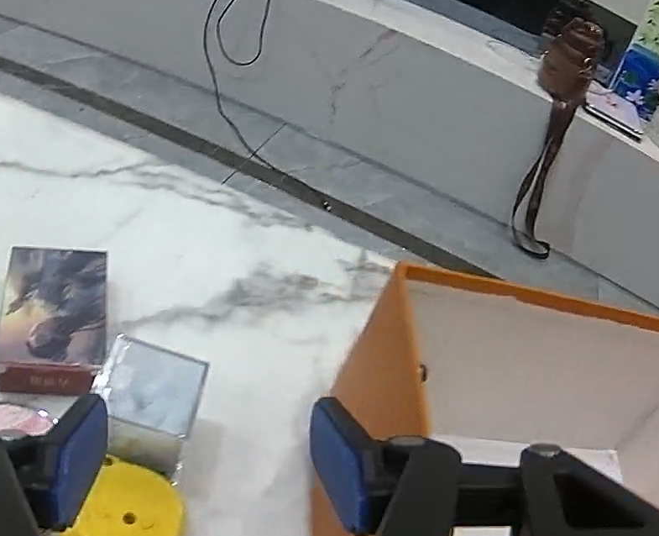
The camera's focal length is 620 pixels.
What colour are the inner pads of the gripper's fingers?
Dark blue
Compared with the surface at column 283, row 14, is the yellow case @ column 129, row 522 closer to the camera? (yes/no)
Yes.
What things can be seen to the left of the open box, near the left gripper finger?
A dark illustrated box, a clear-wrapped pale box, a round yellow object and part of a pink item
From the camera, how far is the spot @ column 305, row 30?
Approx. 1.26 meters.
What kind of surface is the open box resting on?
A white marble-look surface with grey veins
